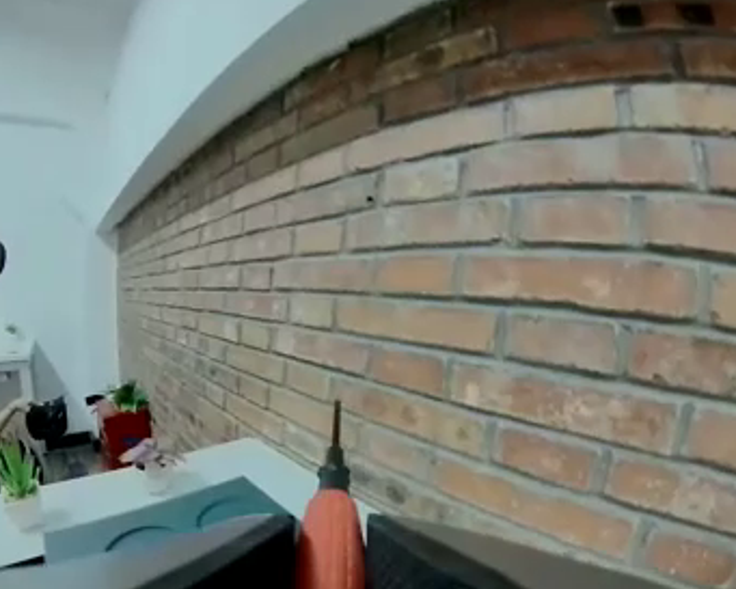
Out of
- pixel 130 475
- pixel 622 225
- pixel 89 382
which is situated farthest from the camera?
pixel 89 382

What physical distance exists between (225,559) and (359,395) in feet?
1.289

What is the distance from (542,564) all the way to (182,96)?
848 mm

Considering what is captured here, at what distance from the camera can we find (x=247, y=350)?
0.636 meters

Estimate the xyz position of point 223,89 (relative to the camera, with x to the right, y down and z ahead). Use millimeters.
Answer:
(-251, -386, 533)

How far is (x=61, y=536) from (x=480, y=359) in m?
0.461

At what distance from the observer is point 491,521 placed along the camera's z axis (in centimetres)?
30.6

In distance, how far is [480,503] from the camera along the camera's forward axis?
31.7cm

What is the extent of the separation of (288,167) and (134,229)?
1.234 m

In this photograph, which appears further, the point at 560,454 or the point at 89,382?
the point at 89,382

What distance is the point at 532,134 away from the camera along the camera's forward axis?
12.72 inches

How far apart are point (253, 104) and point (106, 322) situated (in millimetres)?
1751

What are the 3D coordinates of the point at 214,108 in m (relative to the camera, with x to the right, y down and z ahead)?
(-0.296, -0.387, 0.594)

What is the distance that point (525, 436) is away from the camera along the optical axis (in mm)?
301

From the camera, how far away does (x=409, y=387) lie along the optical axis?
0.393m

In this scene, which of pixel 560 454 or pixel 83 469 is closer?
pixel 560 454

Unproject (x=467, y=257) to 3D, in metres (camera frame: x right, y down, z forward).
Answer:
(0.110, -0.042, 0.363)

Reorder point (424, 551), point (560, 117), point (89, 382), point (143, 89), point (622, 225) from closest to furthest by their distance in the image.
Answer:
point (424, 551) < point (622, 225) < point (560, 117) < point (143, 89) < point (89, 382)

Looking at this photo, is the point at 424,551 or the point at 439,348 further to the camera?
the point at 439,348

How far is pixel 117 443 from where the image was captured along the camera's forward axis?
41.23 inches

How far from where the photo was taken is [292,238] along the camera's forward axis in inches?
21.98

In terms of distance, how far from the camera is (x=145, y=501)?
330 millimetres

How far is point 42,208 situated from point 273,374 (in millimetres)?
2061
